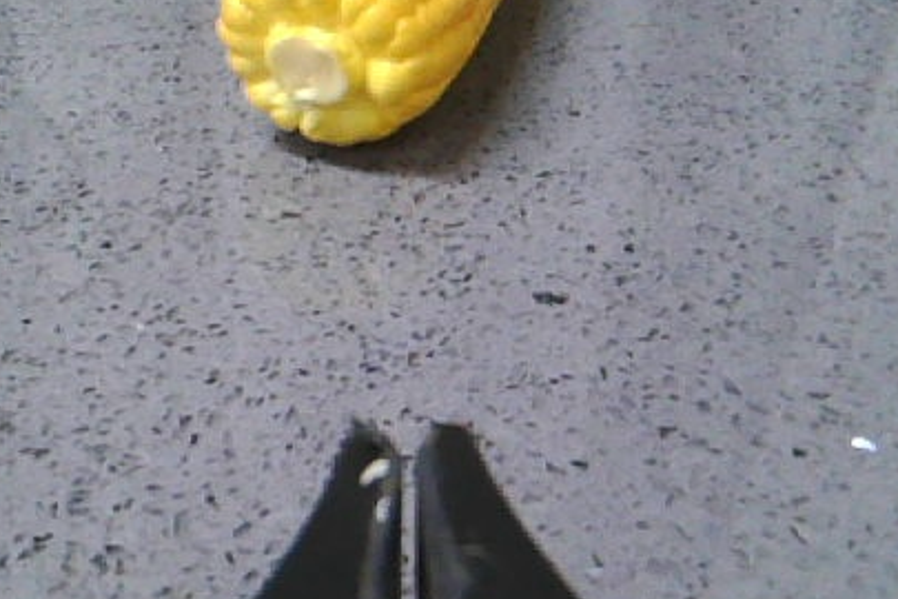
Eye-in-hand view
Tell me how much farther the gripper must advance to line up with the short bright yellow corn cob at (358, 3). about 0.112 meters
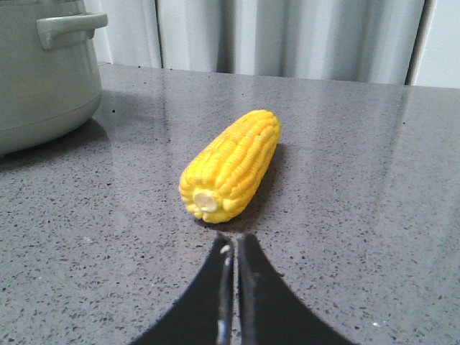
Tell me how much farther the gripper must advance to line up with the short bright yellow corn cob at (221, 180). about 0.114 meters
